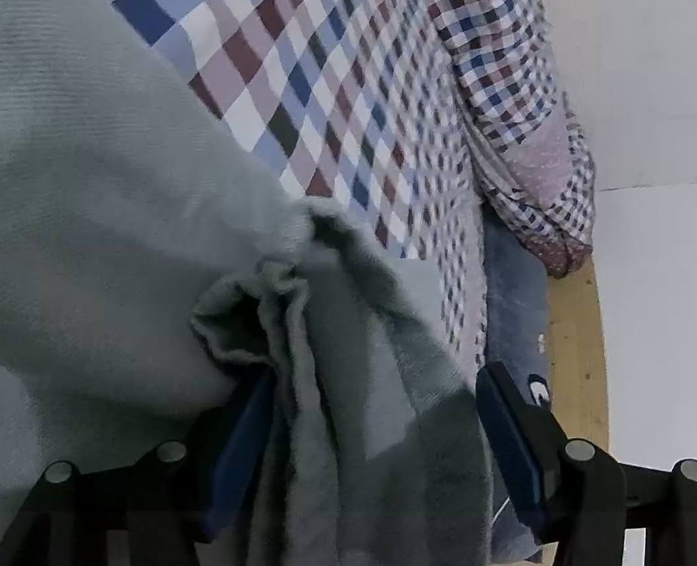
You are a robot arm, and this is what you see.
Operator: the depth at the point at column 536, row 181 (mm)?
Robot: 921 mm.
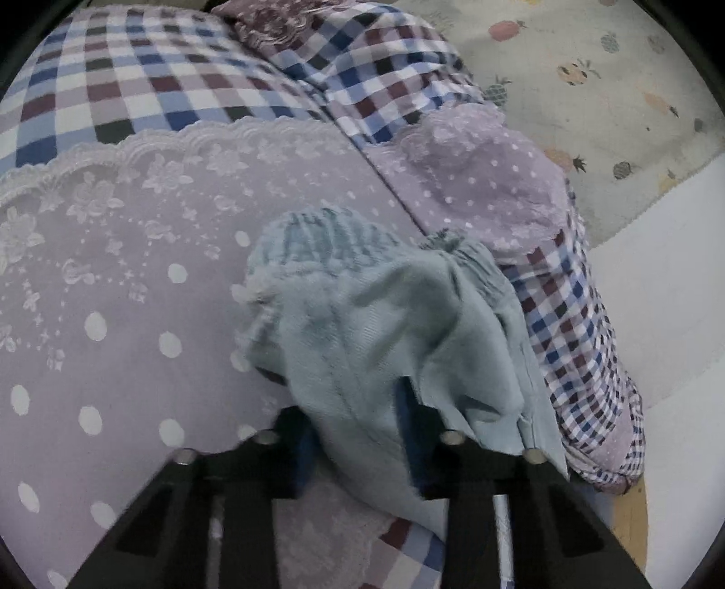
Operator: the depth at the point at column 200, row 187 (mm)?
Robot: 110 mm.
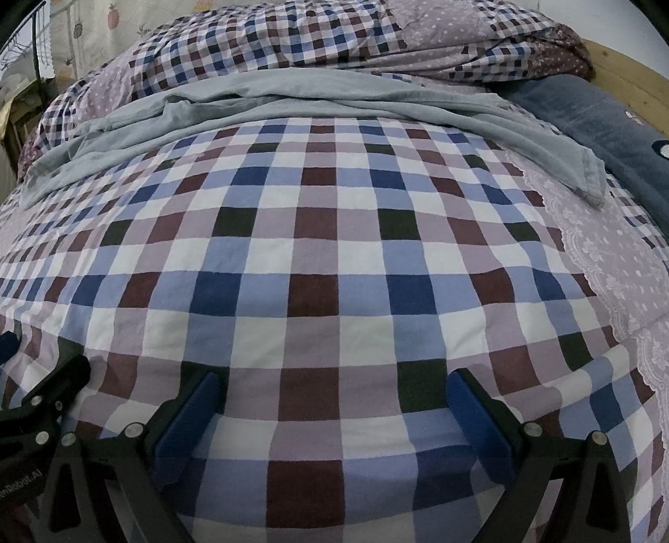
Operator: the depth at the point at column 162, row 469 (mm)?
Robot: 51 mm.
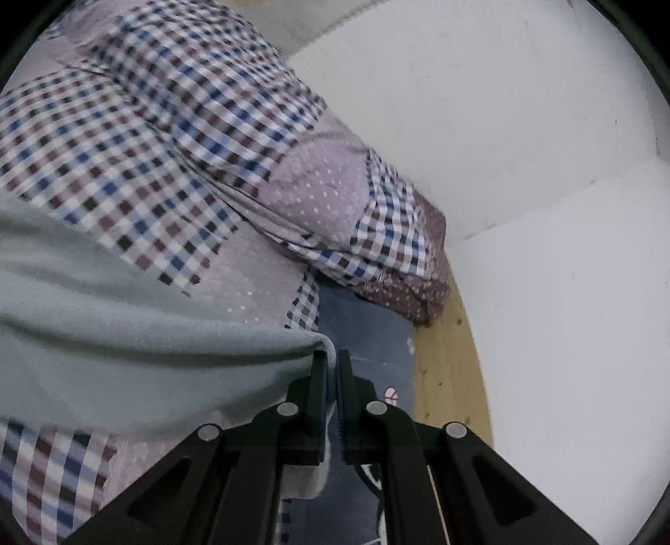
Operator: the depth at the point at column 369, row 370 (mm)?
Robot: 626 mm.
